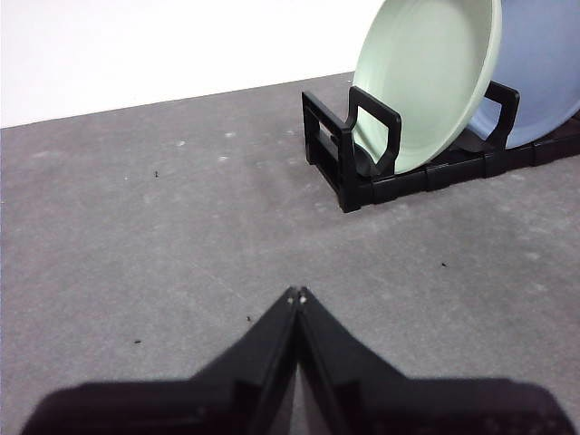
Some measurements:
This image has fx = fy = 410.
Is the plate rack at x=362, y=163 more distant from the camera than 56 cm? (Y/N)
N

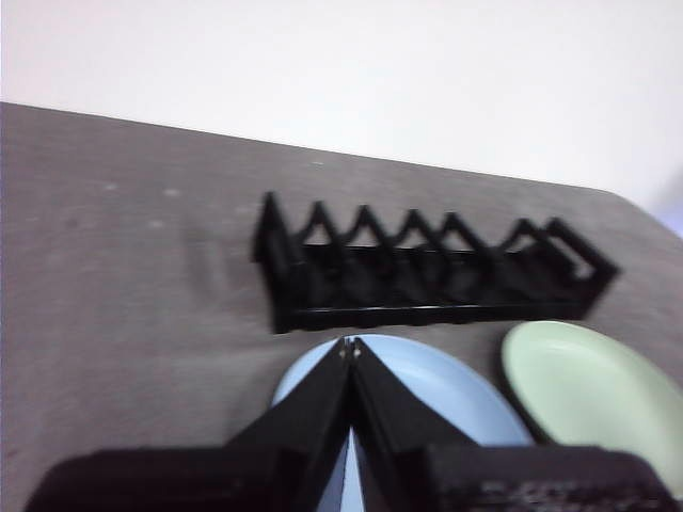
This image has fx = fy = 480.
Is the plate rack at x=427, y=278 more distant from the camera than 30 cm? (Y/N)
Y

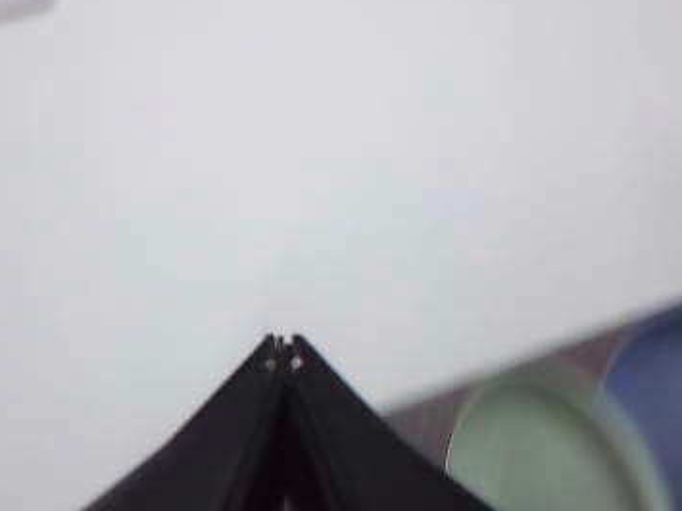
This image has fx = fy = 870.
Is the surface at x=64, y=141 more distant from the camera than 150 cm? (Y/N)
N

